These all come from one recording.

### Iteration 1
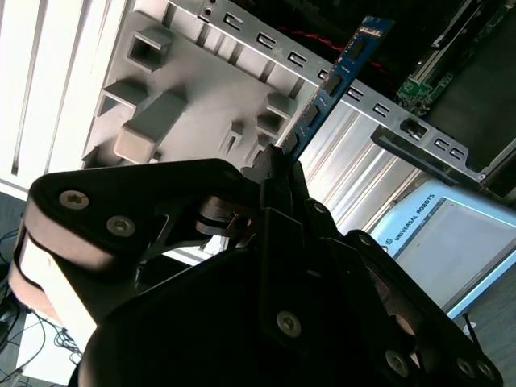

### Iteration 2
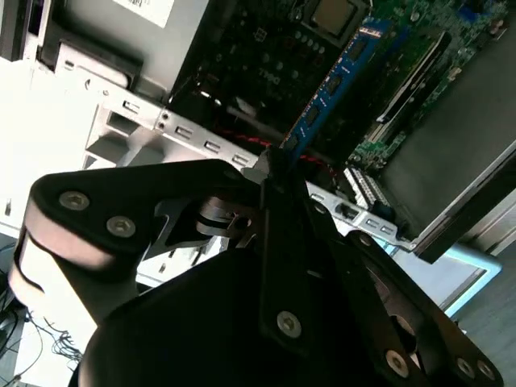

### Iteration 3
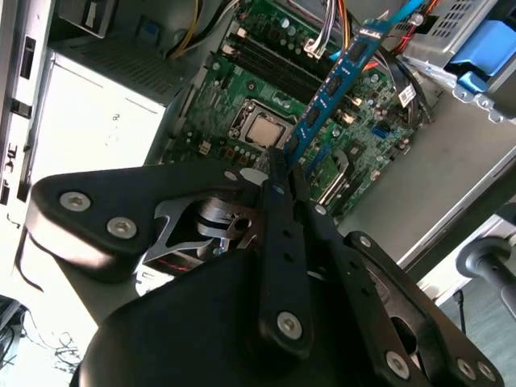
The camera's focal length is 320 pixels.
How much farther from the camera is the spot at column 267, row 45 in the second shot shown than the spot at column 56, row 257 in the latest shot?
26.2 centimeters.
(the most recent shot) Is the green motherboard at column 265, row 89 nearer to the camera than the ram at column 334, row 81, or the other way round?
The ram.
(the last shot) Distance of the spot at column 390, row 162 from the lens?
39.8 centimeters.
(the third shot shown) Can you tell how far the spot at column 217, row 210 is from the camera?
11.2 centimeters.
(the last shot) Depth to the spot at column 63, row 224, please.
6.9 centimeters.
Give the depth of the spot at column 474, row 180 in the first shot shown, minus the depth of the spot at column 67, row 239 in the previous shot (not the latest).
18.1 centimeters.
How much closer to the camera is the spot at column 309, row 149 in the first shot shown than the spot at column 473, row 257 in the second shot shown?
6.2 centimeters.
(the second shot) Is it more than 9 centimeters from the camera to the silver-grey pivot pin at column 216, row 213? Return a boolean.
True
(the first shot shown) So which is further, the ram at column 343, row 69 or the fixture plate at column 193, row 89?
The fixture plate.
